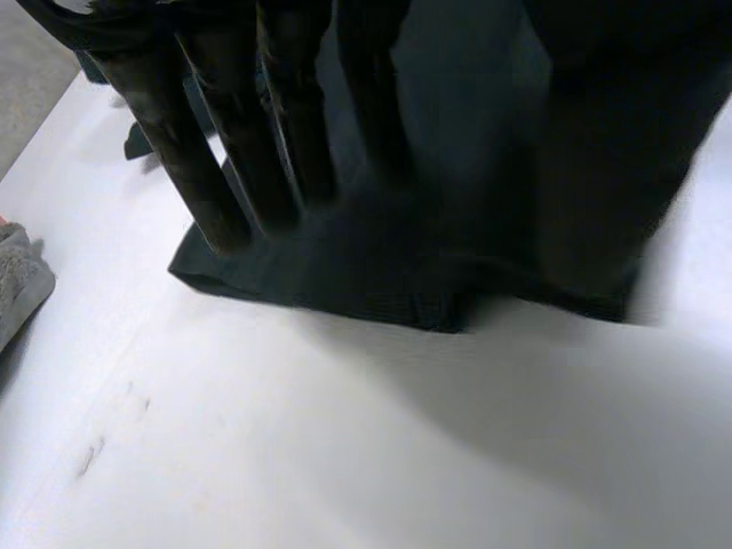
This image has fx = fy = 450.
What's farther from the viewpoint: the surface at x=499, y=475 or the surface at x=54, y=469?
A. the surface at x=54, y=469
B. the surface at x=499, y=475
A

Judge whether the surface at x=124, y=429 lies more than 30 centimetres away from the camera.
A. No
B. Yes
A

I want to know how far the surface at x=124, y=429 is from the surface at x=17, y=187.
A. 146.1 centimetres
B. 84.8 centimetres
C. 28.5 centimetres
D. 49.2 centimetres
D

